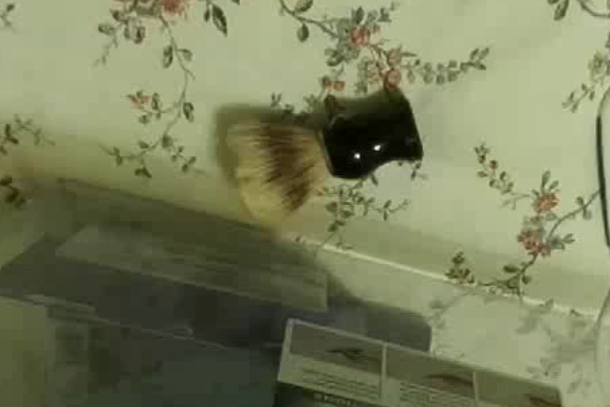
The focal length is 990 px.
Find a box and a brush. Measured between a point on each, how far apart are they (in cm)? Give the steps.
Box: at (66, 375), depth ≈ 42.7 cm
Brush: at (294, 155), depth ≈ 53.3 cm
Offset in the image plane ≈ 14.3 cm
Depth offset = 53.3 - 42.7 = 10.6 cm
Distance = sqrt(offset in the image plane^2 + depth offset^2) = sqrt(14.3^2 + 10.6^2) = 17.8 cm
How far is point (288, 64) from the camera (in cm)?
53.4
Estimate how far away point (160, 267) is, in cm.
53.7
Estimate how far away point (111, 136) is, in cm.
55.9
